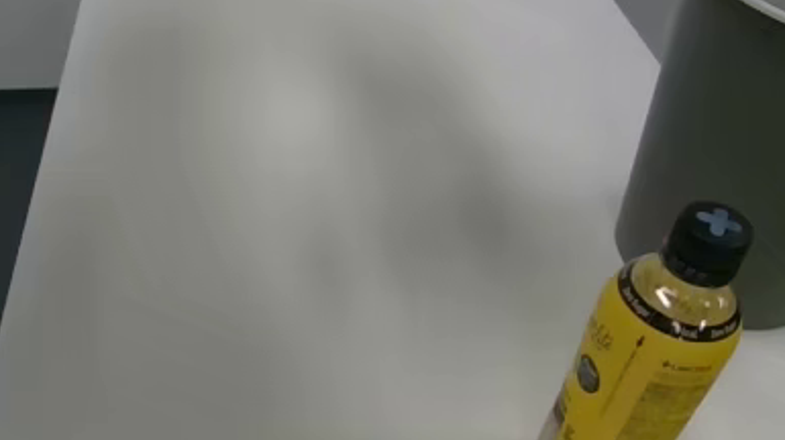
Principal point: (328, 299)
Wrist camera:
**Write the position of the bottle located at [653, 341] relative to the camera as x, y, z, in millimeters, using the axes x right, y up, z backward.**
[141, -18, -345]

